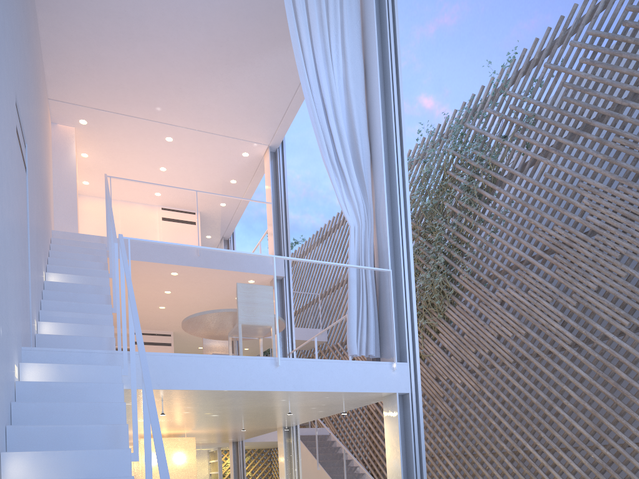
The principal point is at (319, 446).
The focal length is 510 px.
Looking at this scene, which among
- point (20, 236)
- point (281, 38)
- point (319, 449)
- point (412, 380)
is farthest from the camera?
point (319, 449)

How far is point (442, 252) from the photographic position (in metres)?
4.93

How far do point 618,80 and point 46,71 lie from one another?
397 cm

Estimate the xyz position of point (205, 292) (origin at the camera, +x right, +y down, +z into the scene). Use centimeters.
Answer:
(-107, -144, 483)

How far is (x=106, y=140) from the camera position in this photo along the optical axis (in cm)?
437

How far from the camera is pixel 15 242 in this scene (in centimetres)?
199

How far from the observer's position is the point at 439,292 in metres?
4.94

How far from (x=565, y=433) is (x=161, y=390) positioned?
3.05 m

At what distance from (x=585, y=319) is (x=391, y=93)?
2.02 m

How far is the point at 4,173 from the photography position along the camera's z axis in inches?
69.4

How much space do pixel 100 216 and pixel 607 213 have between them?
461 centimetres

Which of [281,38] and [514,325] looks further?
[514,325]

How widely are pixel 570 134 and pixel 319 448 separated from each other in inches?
155

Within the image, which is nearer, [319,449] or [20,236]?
[20,236]

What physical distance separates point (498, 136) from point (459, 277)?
1.17m

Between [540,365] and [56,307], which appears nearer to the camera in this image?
[56,307]

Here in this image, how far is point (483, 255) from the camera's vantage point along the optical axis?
180 inches

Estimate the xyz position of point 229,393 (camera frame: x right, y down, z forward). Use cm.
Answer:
(-43, -25, 246)

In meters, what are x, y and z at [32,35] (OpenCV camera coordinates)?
(-1.61, -2.30, 2.88)

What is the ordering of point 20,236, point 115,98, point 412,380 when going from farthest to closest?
point 115,98 → point 412,380 → point 20,236

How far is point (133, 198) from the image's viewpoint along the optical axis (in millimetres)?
5287

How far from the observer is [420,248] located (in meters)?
5.20

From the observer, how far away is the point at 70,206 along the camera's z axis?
13.6 ft
